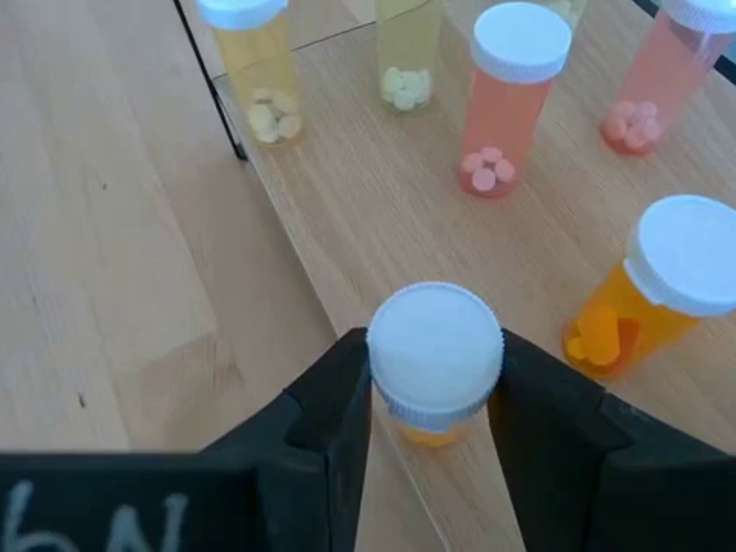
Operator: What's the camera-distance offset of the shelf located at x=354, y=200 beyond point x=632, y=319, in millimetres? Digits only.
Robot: 63
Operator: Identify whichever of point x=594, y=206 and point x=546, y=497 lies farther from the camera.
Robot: point x=594, y=206
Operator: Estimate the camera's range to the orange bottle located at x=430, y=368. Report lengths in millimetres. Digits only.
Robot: 93
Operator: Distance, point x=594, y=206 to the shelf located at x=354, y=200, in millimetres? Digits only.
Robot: 86
